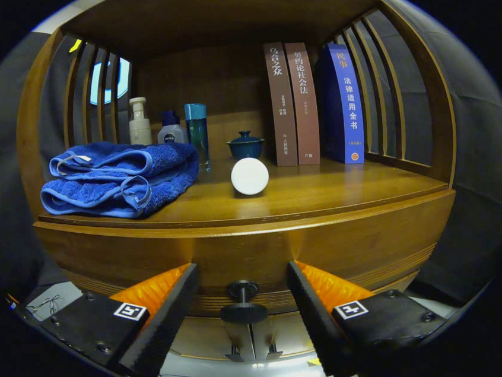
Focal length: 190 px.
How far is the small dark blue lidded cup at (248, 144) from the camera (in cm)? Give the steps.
Real size ≈ 6.3 cm
Edges: (229, 146), (262, 143)
Size in the image = sqrt((262 - 229)^2 + (146 - 143)^2) = 33 px
Depth = focal length * real size / size in the image = 190 * 6.3 / 33 = 36.3 cm
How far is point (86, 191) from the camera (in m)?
0.15
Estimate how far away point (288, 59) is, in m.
0.27
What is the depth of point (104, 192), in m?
0.15
